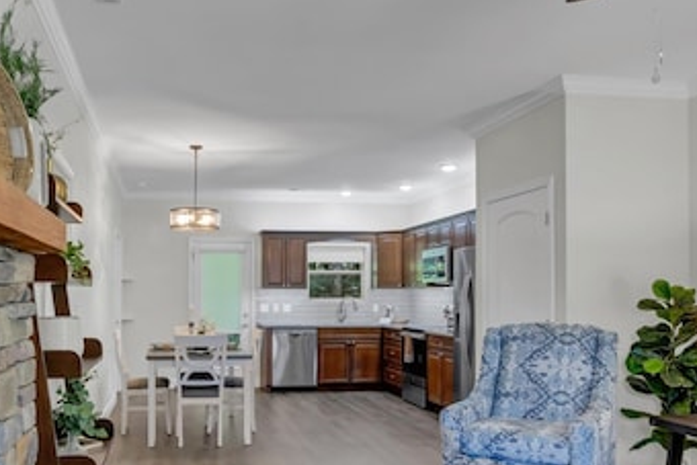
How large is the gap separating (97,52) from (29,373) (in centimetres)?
242

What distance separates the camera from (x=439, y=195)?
8742mm

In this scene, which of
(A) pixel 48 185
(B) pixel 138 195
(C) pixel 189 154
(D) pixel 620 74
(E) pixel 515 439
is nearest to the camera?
(A) pixel 48 185

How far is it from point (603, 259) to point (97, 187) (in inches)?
148

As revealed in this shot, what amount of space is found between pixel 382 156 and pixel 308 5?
135 inches

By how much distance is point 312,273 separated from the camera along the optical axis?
909 cm

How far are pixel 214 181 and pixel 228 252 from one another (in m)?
1.40

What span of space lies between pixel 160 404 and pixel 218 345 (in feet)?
6.09

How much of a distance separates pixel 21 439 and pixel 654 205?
4269 mm

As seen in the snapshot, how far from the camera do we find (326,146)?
6175 mm

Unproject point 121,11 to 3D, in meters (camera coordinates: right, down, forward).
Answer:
(-1.09, -1.05, 3.21)

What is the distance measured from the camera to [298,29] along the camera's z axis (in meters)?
3.53

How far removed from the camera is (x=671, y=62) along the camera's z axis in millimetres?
4435

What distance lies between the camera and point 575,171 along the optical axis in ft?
15.1

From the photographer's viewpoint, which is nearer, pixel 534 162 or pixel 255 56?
pixel 255 56

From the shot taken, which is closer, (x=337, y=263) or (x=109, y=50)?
(x=109, y=50)

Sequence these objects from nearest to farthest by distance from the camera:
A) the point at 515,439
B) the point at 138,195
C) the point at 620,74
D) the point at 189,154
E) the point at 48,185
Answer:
the point at 48,185 → the point at 515,439 → the point at 620,74 → the point at 189,154 → the point at 138,195

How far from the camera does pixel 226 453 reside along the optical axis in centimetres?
481

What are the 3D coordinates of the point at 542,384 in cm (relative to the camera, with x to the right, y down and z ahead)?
(108, 87, 389)

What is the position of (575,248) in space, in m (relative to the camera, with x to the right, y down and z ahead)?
(1.43, 0.13, 4.58)

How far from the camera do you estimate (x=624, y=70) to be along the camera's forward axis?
177 inches

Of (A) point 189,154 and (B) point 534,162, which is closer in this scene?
(B) point 534,162

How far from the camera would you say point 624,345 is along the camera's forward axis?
4635 mm
